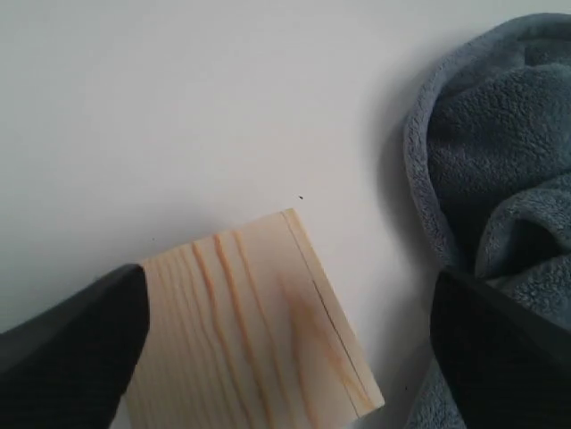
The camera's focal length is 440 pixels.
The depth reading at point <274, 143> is 286 mm.
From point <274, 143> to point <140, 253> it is 107 mm.
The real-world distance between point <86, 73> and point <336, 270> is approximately 207 mm.
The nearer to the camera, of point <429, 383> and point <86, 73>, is point <429, 383>.
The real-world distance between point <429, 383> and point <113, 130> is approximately 225 mm.
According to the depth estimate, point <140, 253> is 244 mm from the camera.
